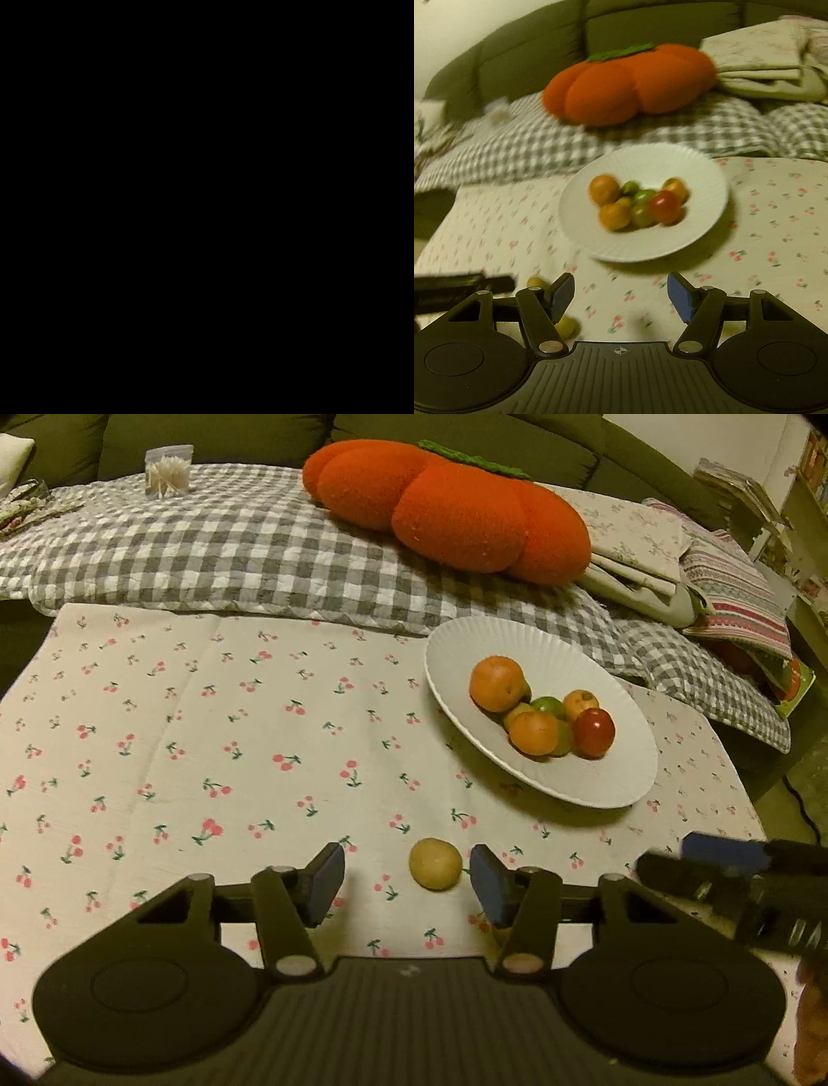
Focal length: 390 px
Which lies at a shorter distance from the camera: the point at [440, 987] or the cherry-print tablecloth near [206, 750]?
The point at [440, 987]
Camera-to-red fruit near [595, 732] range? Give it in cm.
~27.0 centimeters
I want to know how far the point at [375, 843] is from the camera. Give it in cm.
~20.9 centimeters
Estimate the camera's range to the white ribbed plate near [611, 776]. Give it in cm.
~26.3 centimeters
